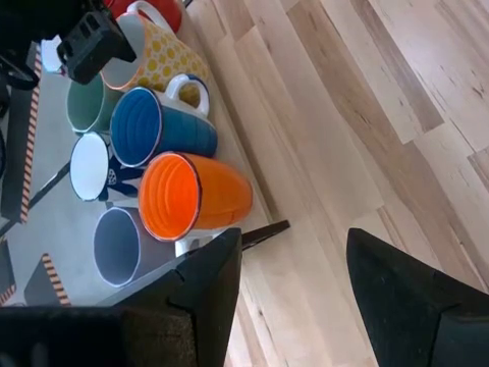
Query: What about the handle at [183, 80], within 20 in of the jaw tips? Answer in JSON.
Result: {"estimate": true}
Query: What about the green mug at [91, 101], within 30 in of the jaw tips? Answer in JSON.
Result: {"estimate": true}
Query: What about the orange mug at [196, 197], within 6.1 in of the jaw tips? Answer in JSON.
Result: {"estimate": false}
